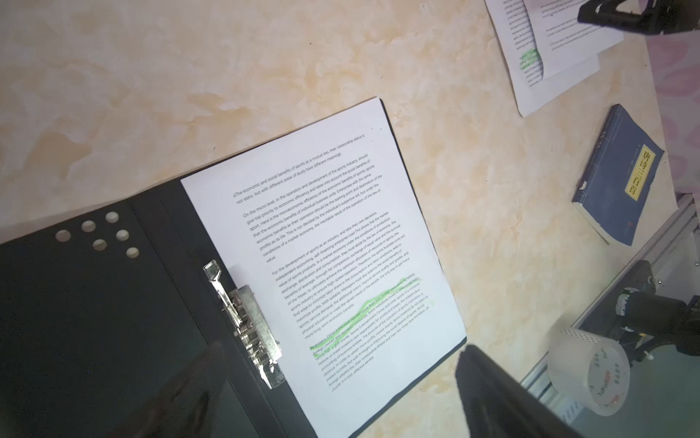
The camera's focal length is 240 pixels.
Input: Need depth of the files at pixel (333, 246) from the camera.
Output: It's 10.1 in away.
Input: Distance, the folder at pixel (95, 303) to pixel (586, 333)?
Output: It's about 23.6 in.
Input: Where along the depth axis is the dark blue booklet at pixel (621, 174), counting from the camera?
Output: Around 16.1 in.
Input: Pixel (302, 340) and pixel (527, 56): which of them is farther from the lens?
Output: Farther: pixel (527, 56)
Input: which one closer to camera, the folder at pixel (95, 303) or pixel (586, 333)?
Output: It's the folder at pixel (95, 303).
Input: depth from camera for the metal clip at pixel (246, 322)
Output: It's about 8.9 in away.
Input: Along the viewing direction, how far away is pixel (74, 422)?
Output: 7.4 in.
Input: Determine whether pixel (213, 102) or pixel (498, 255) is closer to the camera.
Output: Should be pixel (213, 102).
